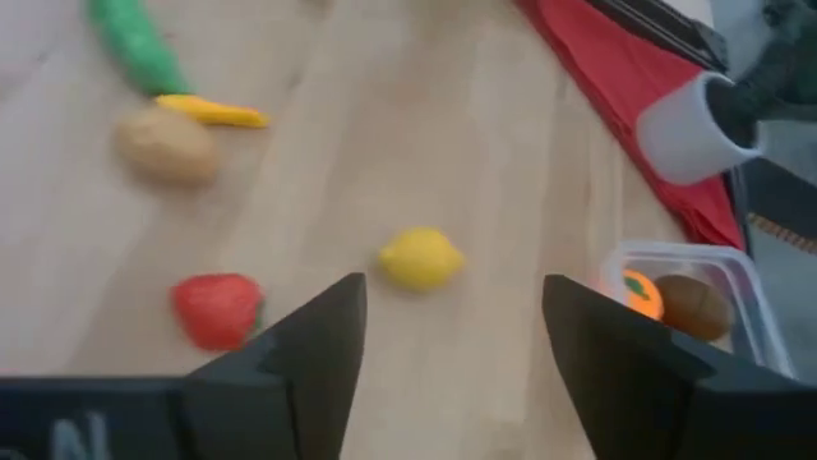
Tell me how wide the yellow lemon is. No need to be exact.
It's about 2 inches across.

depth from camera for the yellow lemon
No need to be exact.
11 inches, roughly.

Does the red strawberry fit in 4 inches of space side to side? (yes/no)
Yes.

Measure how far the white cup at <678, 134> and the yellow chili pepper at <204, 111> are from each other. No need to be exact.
The distance is about 17 inches.

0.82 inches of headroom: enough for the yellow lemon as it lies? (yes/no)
No.

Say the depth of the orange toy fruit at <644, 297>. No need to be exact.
About 13 inches.

